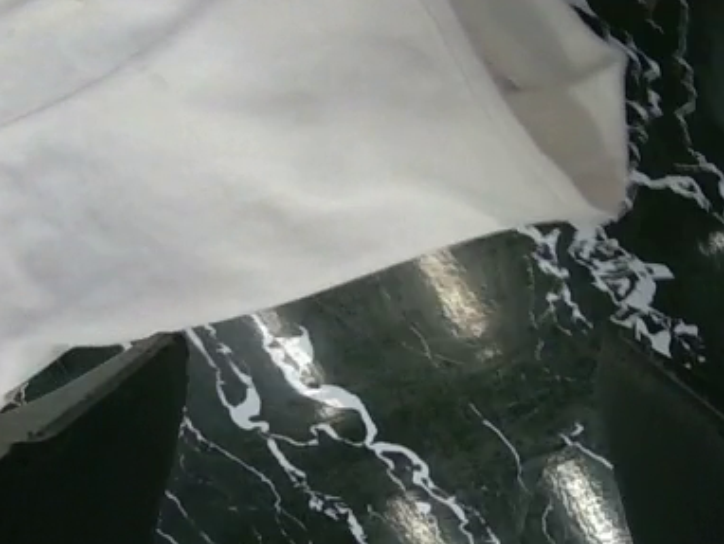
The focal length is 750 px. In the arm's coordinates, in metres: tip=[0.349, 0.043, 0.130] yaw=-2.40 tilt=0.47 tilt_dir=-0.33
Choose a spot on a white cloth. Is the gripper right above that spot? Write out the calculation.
White cloth: at (152, 84)
Going straight down, the gripper lands at: (473, 163)
Offset right in the picture ~ -0.116 m
Offset up in the picture ~ 0.022 m
Picture right, in the arm's axes = (cos(yaw), sin(yaw)) = (cos(-2.40), sin(-2.40)) = (-0.737, -0.675)
Picture up, in the arm's axes = (-sin(yaw), cos(yaw)) = (0.675, -0.737)
Move = offset right * picture right + offset up * picture up = -0.116 * (-0.737, -0.675) + 0.022 * (0.675, -0.737) = (0.100, 0.062) m
Target = tip + move = (0.349, 0.043) + (0.100, 0.062) = (0.449, 0.105) m
Distance to move = sqrt(0.100**2 + 0.062**2) = 0.118 m
Lined up (within 0.02 m)? 0.118 >= 0.02, so no
